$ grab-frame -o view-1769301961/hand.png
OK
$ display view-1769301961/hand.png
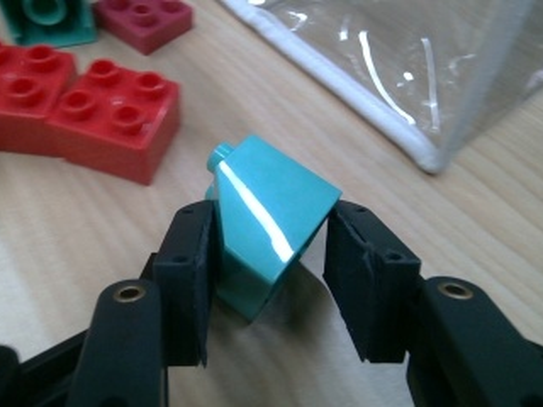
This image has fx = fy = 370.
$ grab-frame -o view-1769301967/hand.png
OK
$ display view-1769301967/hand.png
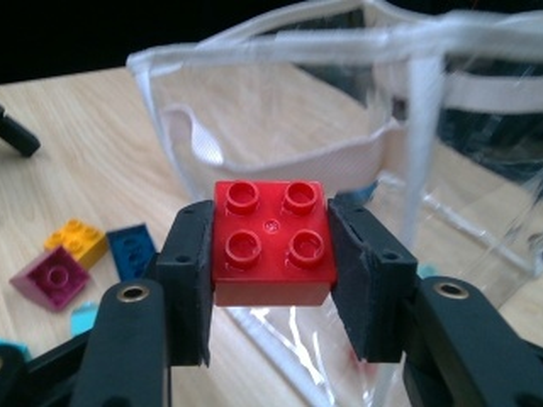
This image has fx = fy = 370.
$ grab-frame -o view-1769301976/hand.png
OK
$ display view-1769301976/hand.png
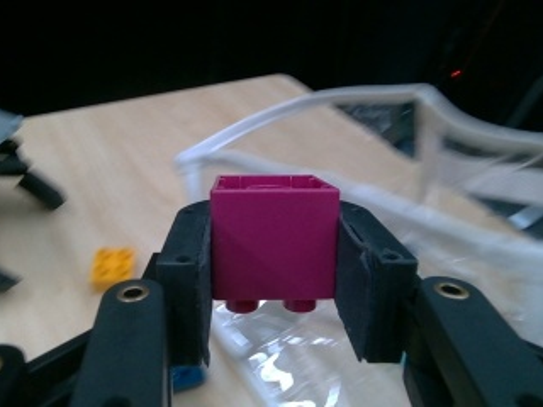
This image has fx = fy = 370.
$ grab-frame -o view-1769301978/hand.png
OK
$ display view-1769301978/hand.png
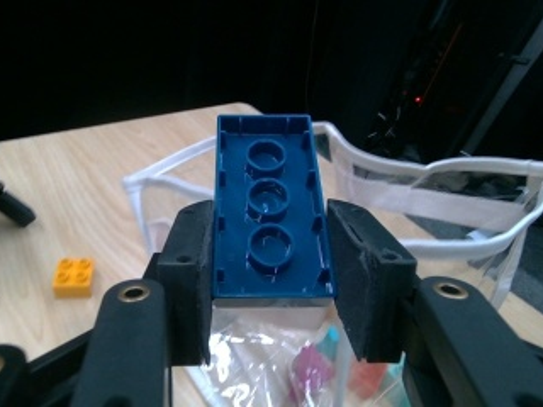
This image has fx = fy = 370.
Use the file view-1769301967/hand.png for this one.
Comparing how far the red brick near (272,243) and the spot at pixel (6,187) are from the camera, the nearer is the red brick near (272,243).
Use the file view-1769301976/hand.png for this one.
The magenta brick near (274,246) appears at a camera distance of nine centimetres.
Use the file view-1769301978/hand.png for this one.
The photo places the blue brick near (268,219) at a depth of ten centimetres.
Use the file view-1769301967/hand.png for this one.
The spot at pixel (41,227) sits twenty-eight centimetres from the camera.
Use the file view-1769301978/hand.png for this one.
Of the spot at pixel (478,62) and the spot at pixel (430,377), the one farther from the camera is the spot at pixel (478,62).
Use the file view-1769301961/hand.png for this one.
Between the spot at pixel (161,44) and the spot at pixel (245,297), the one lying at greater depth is the spot at pixel (161,44).
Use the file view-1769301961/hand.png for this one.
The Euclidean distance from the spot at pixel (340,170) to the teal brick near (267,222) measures seven centimetres.
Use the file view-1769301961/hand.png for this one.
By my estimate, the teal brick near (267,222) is eight centimetres from the camera.
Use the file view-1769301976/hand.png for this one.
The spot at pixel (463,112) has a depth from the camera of one hundred ninety-one centimetres.
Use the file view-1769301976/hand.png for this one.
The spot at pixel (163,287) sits seven centimetres from the camera.
